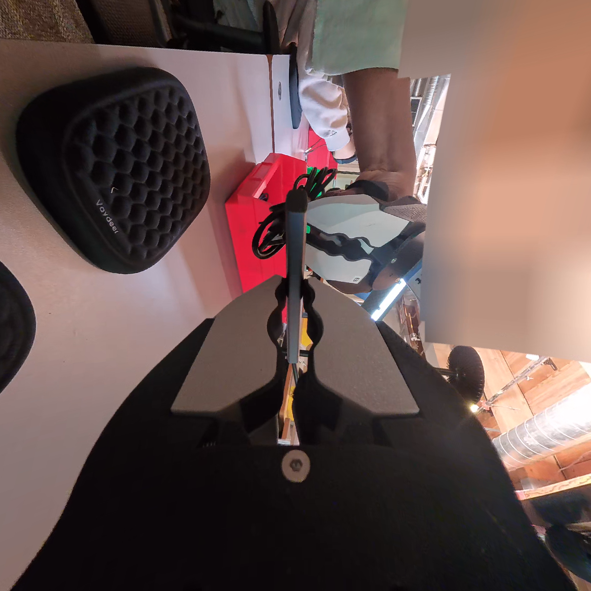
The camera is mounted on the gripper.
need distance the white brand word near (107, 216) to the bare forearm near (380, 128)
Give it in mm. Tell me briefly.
Estimated: 244 millimeters.

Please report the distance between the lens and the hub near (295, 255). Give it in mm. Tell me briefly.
About 111 millimeters.

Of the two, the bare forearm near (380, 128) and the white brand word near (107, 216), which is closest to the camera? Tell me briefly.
The white brand word, by the look of it.

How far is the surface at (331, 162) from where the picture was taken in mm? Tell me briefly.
It's 1304 millimeters away.

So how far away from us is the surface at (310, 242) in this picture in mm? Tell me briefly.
The camera is 159 millimeters from the surface at (310, 242).

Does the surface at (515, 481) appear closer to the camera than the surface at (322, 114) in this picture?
no

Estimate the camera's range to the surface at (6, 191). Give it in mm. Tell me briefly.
Estimated at 131 millimeters.

